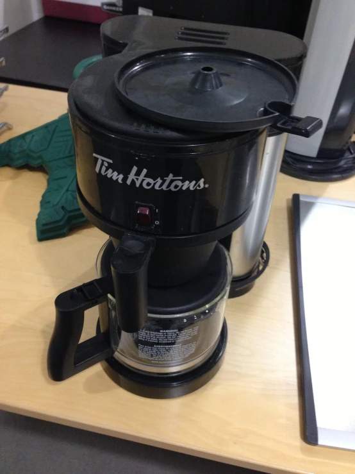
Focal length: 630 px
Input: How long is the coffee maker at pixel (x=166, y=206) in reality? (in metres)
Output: At full length, the coffee maker at pixel (x=166, y=206) measures close to 0.34 meters.
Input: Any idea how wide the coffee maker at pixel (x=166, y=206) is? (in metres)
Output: In reality, the coffee maker at pixel (x=166, y=206) is 0.15 meters wide.
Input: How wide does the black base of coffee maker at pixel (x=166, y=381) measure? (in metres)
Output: The width across the black base of coffee maker at pixel (x=166, y=381) works out to 0.12 meters.
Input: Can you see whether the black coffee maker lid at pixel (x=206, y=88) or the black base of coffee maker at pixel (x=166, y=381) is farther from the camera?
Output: Comparing how far the black coffee maker lid at pixel (x=206, y=88) and the black base of coffee maker at pixel (x=166, y=381) are from the camera, the farther is the black base of coffee maker.
